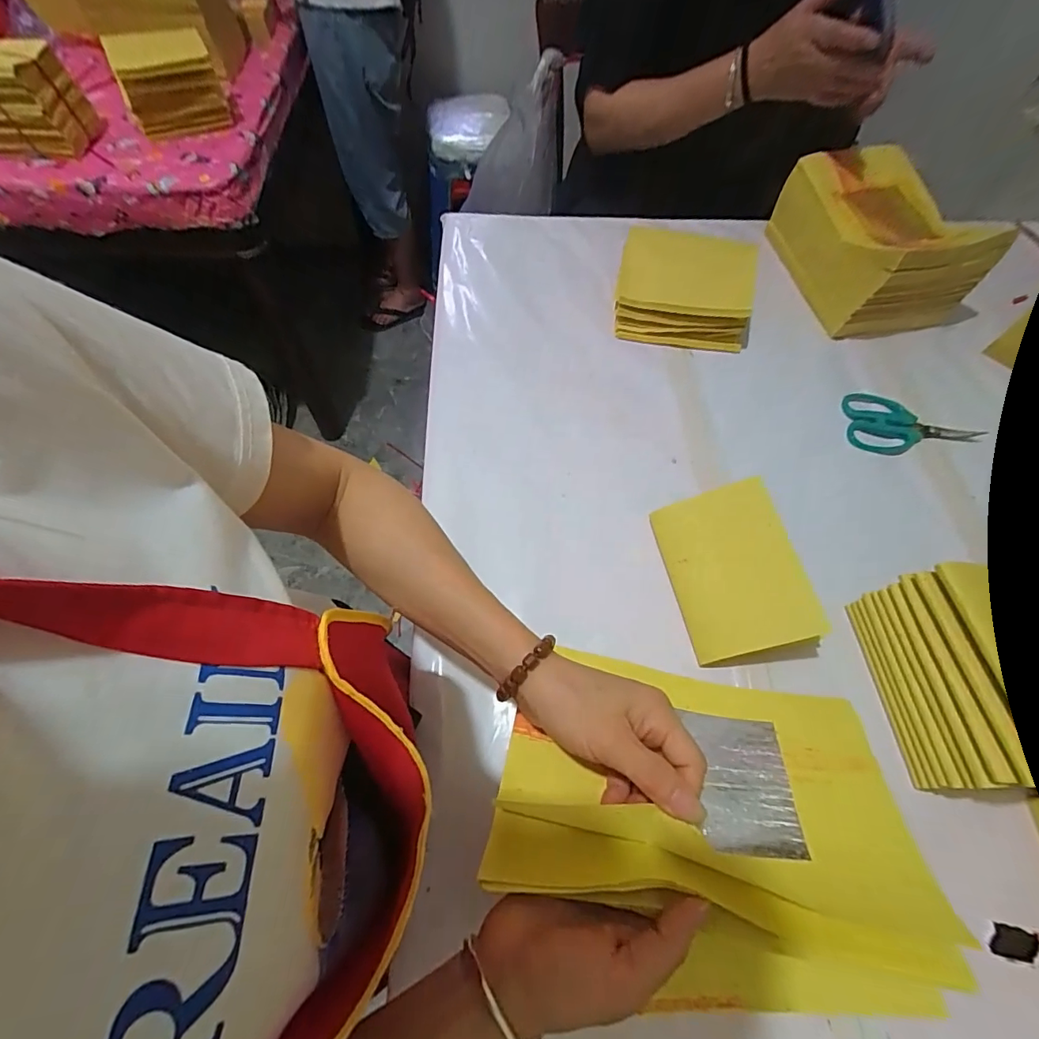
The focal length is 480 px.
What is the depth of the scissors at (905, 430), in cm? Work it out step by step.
Opposite edges: (842, 398), (975, 442)
Actual size across the view ≈ 16.5 cm
Apparent size = sqrt((975 - 842)^2 + (442 - 398)^2) = 140 px
Distance from the camera = focal length * actual size / apparent size = 480 * 16.5 / 140 = 56.6 cm
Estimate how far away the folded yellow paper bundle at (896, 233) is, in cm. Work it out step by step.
Opposite edges: (783, 186), (958, 306)
Actual size across the view ≈ 28.4 cm
Apparent size = sqrt((958 - 783)^2 + (306 - 186)^2) = 212 px
Distance from the camera = focal length * actual size / apparent size = 480 * 28.4 / 212 = 64.3 cm
